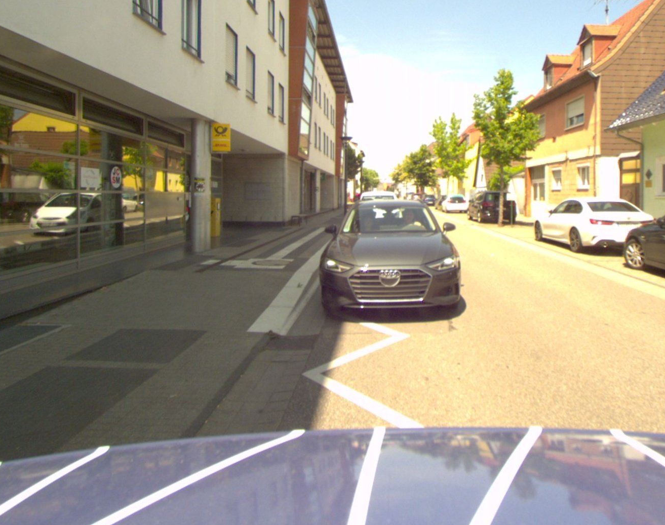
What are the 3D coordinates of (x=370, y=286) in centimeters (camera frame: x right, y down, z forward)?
(47, 26, 536)

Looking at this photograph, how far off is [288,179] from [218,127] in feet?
27.4

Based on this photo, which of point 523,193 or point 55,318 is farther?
point 523,193

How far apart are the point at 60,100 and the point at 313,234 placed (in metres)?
9.71

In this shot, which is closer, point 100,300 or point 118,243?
point 100,300

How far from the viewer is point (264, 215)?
19.3 m

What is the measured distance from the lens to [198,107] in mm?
9799

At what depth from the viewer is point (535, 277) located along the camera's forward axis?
879cm

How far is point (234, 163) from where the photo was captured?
19104 mm

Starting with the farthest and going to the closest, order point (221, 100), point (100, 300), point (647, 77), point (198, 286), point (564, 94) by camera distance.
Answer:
point (564, 94) > point (647, 77) > point (221, 100) > point (198, 286) > point (100, 300)

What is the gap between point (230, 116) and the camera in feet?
38.6

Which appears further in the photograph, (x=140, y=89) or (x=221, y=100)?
(x=221, y=100)

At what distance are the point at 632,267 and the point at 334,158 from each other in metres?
29.4

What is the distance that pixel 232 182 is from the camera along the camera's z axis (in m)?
19.2

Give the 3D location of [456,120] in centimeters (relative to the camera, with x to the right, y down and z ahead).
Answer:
(1081, -1230, 3766)

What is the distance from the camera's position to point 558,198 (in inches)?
925

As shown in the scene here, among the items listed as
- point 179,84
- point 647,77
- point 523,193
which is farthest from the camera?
point 523,193

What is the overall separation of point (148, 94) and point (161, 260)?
3908 mm

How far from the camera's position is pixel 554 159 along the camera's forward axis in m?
23.7

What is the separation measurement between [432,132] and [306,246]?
92.4 ft

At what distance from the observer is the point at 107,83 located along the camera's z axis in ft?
21.6

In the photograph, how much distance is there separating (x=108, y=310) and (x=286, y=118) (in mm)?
13627

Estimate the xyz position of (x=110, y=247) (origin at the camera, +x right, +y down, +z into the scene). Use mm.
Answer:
(-4852, -401, 10884)
